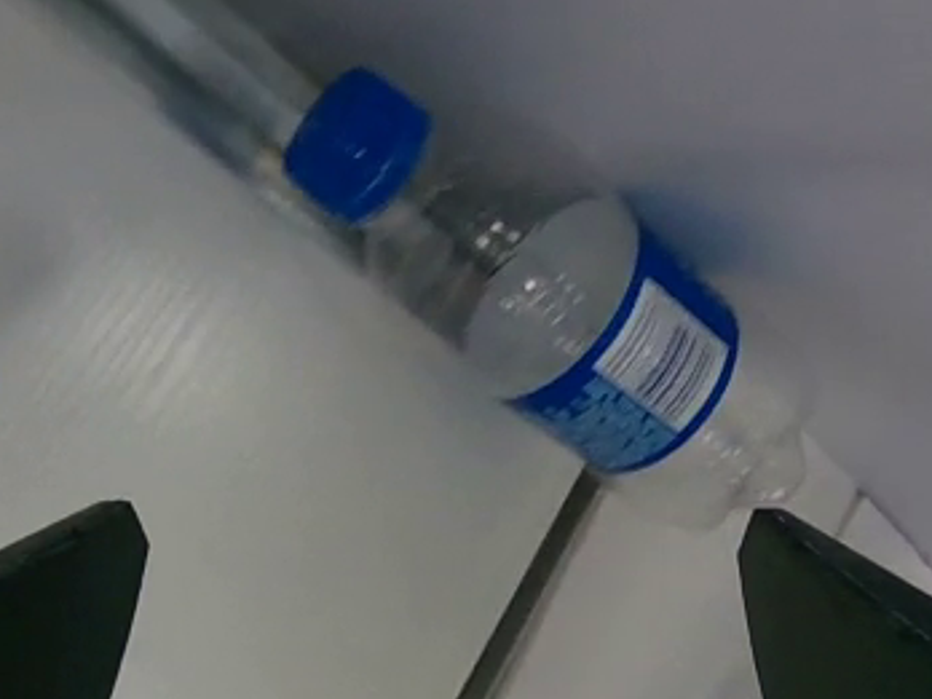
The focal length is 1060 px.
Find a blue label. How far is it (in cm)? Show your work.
Pixel: (646, 384)
Edge pixels: (577, 452), (703, 285)
Size in the image = sqrt((703 - 577)**2 + (452 - 285)**2) = 209 px
Physical size ~ 5.2 cm
Depth = focal length * physical size / size in the image = 1060 * 5.2 / 209 = 26.4 cm
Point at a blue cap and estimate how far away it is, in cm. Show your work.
Pixel: (360, 143)
Edge pixels: (313, 200), (400, 91)
Size in the image = sqrt((400 - 313)**2 + (200 - 91)**2) = 139 px
Physical size ~ 3.0 cm
Depth = focal length * physical size / size in the image = 1060 * 3.0 / 139 = 22.9 cm
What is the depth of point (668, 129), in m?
0.22
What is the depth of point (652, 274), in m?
0.25
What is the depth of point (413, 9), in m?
0.22
